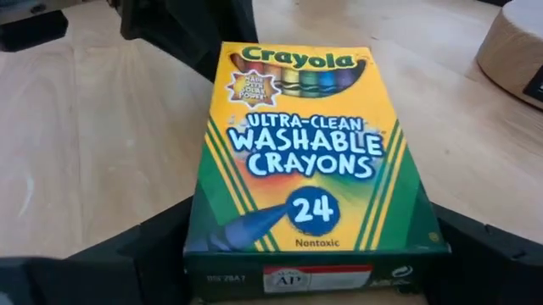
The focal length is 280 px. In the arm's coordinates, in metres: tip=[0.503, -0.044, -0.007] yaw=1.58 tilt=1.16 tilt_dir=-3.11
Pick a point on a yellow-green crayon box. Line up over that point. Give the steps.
Yellow-green crayon box: at (314, 221)
Spot straight below the gripper: (299, 200)
Offset right in the picture ≈ 0.002 m
Offset up in the picture ≈ -0.025 m
Picture right, in the arm's axes = (cos(yaw), sin(yaw)) = (cos(1.58), sin(1.58)) = (-0.009, 1.000)
Picture up, in the arm's axes = (-sin(yaw), cos(yaw)) = (-1.000, -0.009)
Move = offset right × picture right + offset up × picture up = 0.002 × (-0.009, 1.000) + (-0.025) × (-1.000, -0.009) = (0.025, 0.002) m
New position = tip + move = (0.503, -0.044) + (0.025, 0.002) = (0.528, -0.042) m
Length of the move = √(0.025² + 0.002²) = 0.025 m
Already lined up (within 0.02 m)? 0.025 ≥ 0.02, so no
